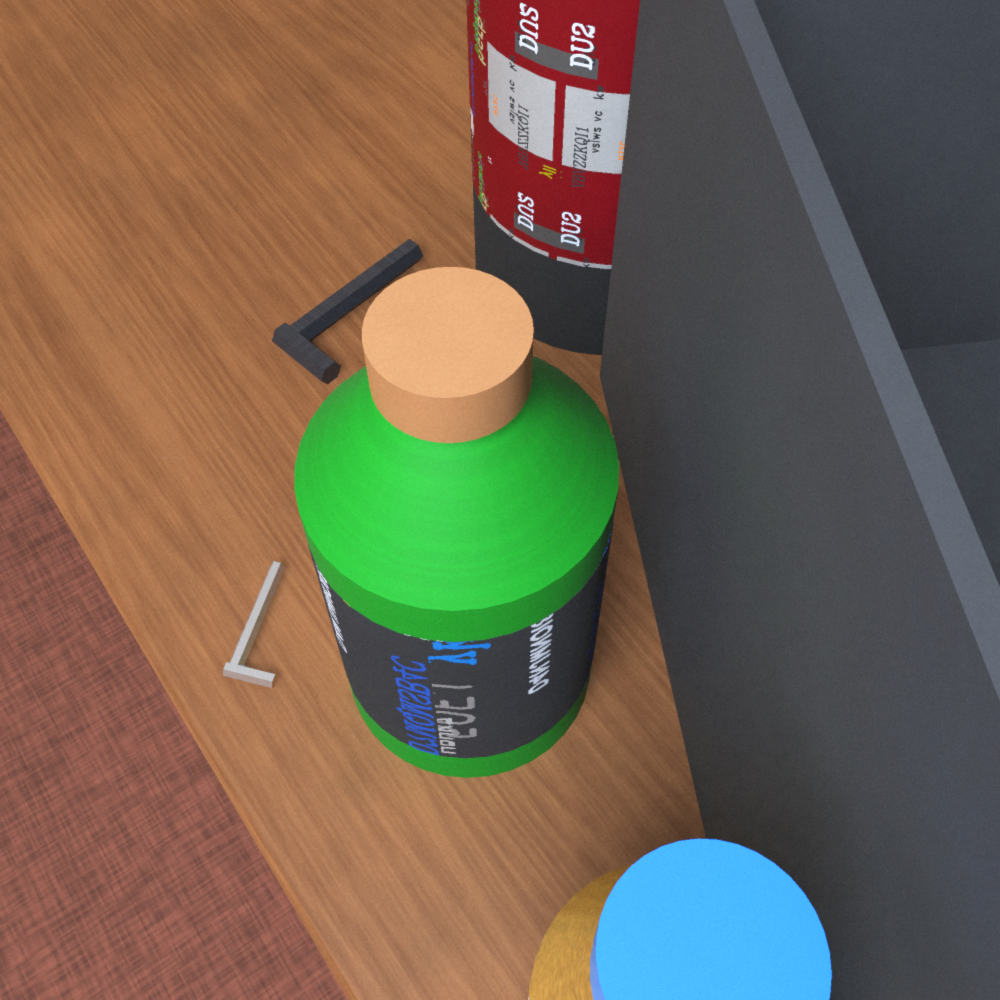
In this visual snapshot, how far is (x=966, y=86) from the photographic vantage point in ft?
0.922

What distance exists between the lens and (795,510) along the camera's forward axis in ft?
0.618

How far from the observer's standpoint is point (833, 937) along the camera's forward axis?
0.194 meters

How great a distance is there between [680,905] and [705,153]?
138 millimetres

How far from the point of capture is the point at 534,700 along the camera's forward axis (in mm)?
263

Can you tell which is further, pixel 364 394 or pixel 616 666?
pixel 616 666

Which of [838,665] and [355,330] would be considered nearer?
[838,665]

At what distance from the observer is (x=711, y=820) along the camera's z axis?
0.279m

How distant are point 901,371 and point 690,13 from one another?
10.1 cm

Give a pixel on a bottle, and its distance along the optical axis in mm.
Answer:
(460, 526), 209 mm

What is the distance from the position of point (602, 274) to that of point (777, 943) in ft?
0.760

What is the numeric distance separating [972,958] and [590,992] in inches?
2.03

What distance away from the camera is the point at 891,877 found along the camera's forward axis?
164 mm

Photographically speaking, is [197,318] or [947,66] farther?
[197,318]

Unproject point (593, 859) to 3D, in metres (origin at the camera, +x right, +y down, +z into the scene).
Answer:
(0.023, 0.090, 0.285)

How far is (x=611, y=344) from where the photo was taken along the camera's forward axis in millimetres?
340

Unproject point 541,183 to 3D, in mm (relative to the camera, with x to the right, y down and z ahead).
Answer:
(12, -89, 319)

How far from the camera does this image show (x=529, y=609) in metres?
0.222
